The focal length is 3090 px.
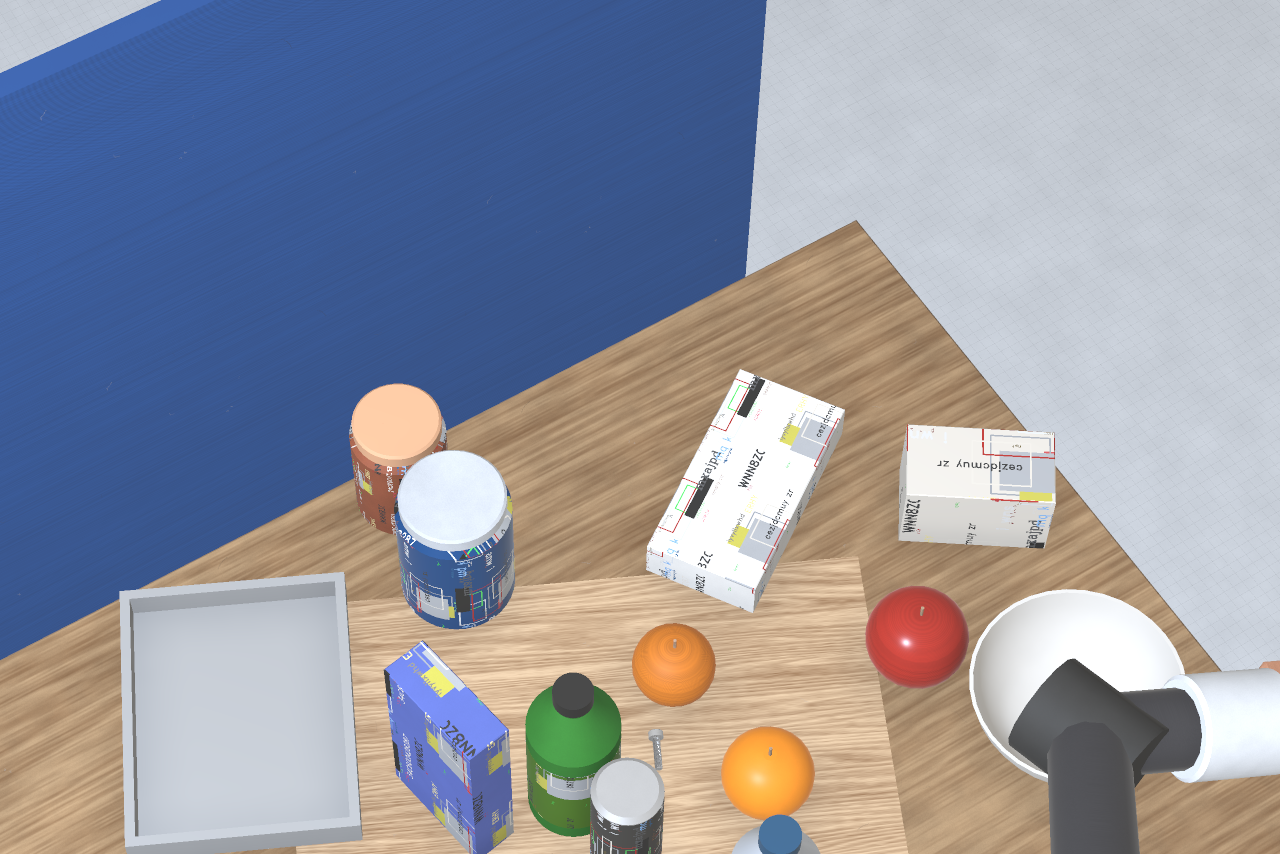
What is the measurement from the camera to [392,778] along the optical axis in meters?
2.351

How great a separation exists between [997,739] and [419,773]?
0.438 metres

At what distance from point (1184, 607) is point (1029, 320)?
0.386 meters

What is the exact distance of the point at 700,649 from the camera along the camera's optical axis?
2352 mm

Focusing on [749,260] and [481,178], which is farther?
[749,260]

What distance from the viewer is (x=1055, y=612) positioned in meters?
2.390

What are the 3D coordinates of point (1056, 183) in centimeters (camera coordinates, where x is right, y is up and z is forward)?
(47.5, 27.8, 351.9)

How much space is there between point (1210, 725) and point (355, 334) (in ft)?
2.994

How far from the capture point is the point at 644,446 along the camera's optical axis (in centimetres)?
251.1

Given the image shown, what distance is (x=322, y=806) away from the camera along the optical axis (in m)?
2.335

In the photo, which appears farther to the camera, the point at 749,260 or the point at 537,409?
the point at 749,260

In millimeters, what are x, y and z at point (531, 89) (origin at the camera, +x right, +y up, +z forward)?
(-89, 275, 2520)

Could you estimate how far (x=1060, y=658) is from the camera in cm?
240.3

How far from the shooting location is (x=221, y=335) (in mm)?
2540

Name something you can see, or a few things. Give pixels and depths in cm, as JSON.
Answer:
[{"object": "tray", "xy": [238, 716], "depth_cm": 237.3}, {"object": "bolt", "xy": [656, 740], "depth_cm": 236.2}]

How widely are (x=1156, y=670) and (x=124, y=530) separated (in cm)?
90.7

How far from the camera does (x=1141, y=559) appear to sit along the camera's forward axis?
3.261 m
